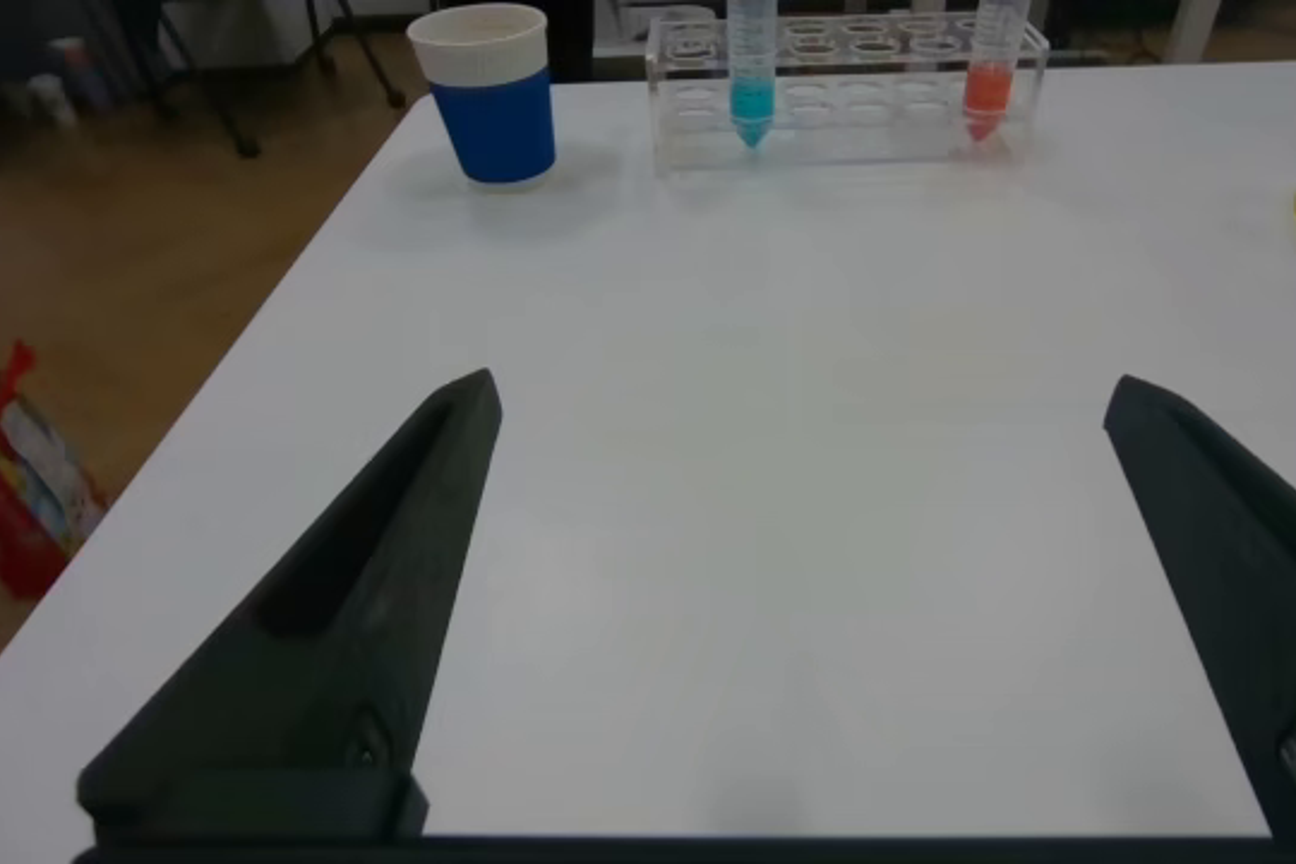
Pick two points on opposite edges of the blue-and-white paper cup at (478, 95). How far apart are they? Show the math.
Actual size: about 6.3 cm
Edges: (434, 98), (547, 91)
Size in the image = sqrt((547 - 434)^2 + (98 - 91)^2) = 113 px
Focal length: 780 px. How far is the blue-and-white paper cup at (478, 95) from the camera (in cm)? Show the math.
Distance from the camera = focal length * actual size / size in the image = 780 * 6.3 / 113 = 43.5 cm
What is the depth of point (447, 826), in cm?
21.3
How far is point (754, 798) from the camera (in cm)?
21.8
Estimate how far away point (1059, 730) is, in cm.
23.0
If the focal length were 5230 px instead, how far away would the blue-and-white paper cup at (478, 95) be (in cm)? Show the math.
Distance from the camera = focal length * actual size / size in the image = 5230 * 6.3 / 113 = 291.6 cm
